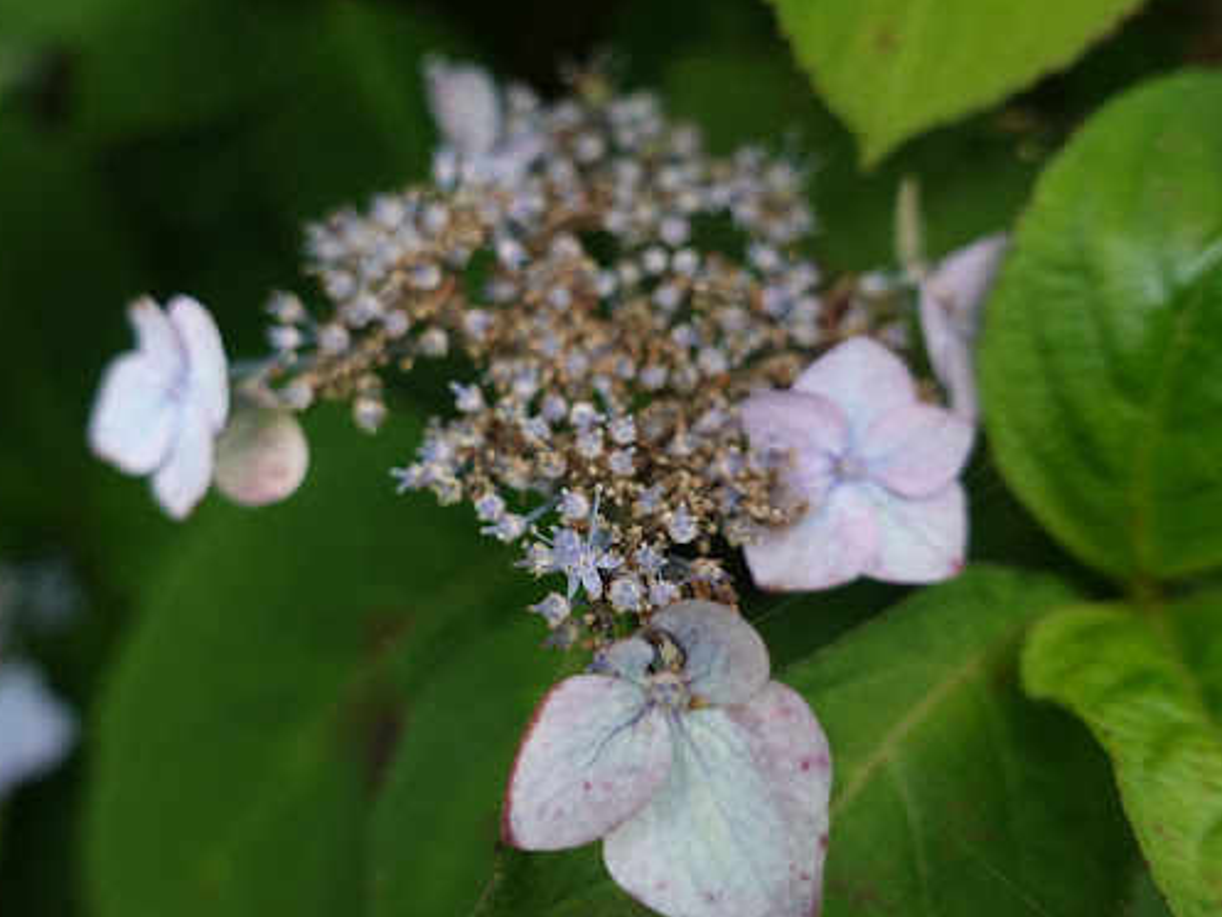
1. The unopened bud cluster at 579,340 — how wide is it in reality?
[A] 9.2 cm [B] 4.9 cm
B
2. Does the lacecap hydrangea flower head at 608,458 measure less than 5 cm from side to side?
[A] No [B] Yes
A
